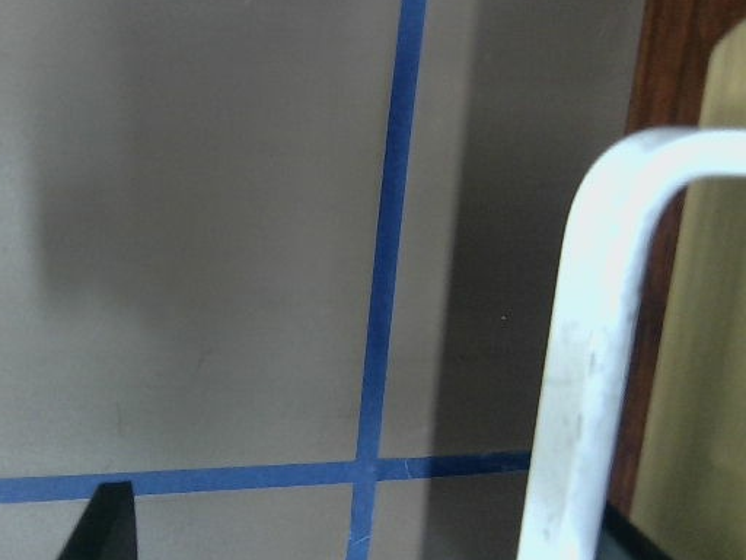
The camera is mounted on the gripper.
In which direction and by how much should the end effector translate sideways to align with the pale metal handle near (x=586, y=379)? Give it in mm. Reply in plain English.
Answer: For the pale metal handle near (x=586, y=379): 44mm right.
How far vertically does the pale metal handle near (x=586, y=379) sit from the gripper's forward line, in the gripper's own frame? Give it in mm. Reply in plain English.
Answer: 37mm up relative to the gripper axis.
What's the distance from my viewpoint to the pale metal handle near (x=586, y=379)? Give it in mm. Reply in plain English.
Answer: Depth: 125mm.
